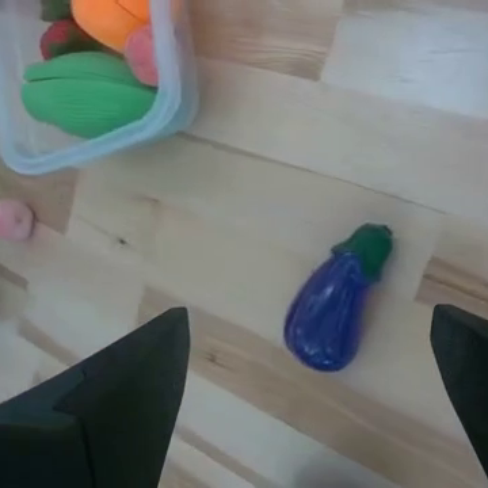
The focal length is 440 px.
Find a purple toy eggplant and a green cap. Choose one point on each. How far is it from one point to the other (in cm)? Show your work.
Purple toy eggplant: at (324, 316), depth: about 20.0 cm
Green cap: at (369, 243), depth: about 20.0 cm
Offset across the image: about 3.9 cm
Depth offset = 20.0 - 20.0 = 0.0 cm
Distance = sqrt(offset across the image^2 + depth offset^2) = sqrt(3.9^2 + 0.0^2) = 3.9 cm
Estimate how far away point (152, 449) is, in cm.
8.2
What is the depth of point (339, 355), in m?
0.20
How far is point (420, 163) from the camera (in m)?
0.21
